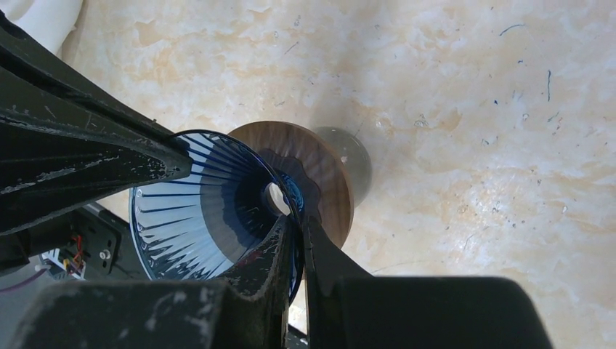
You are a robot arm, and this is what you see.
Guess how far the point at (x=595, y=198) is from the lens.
0.25 metres, roughly.
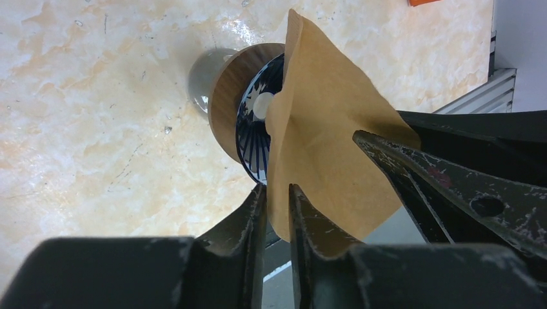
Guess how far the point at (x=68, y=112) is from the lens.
0.28 metres, roughly.
